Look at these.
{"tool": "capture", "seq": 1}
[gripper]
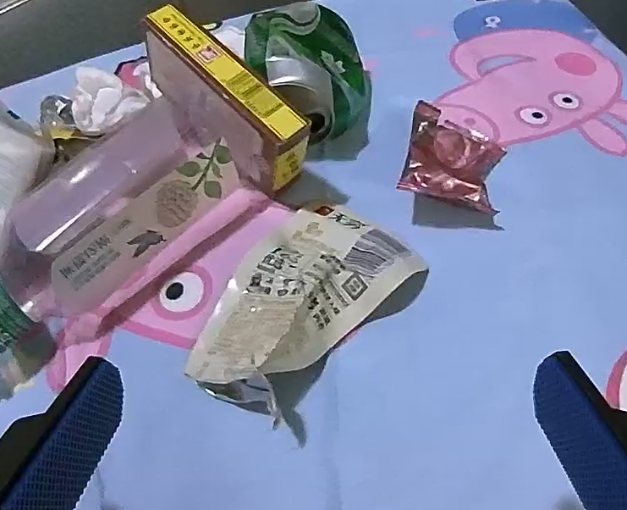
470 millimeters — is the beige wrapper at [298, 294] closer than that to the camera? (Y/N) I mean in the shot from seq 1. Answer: Y
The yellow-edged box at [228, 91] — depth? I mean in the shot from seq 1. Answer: 251 millimeters
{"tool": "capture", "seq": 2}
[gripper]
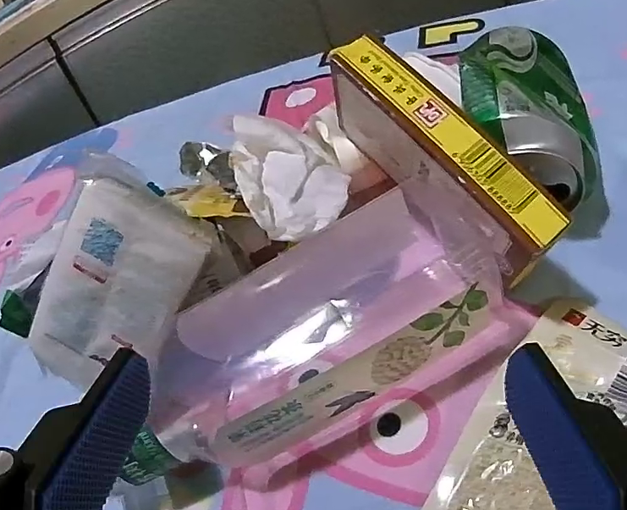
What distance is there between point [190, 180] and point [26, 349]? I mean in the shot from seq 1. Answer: 133 millimeters
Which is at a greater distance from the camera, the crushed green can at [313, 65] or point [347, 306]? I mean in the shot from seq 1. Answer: the crushed green can at [313, 65]
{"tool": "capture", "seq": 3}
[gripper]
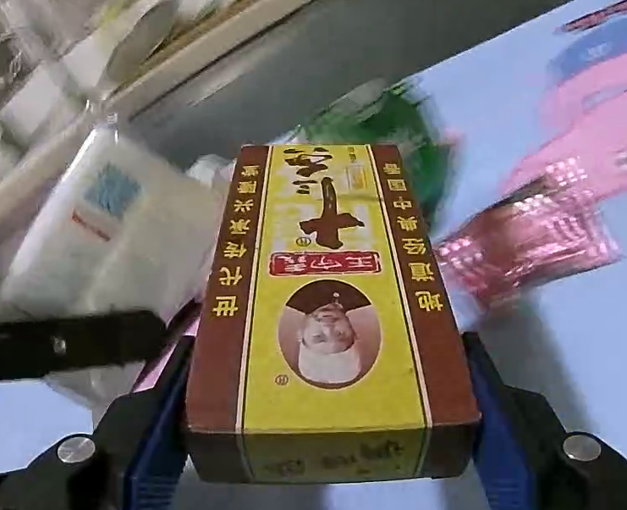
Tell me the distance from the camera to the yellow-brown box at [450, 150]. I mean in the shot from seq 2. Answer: 188 millimeters
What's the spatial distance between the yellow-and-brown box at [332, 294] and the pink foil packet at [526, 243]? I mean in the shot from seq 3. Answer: 126 millimeters
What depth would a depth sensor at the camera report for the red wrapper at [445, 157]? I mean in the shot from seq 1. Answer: 266 millimeters
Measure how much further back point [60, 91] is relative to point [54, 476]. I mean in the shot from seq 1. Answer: 369 millimeters
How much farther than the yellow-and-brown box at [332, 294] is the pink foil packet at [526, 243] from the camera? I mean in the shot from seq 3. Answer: 87 millimeters
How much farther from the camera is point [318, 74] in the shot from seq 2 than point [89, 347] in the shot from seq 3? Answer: 245 millimeters
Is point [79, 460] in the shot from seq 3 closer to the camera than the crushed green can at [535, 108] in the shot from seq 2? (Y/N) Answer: Y
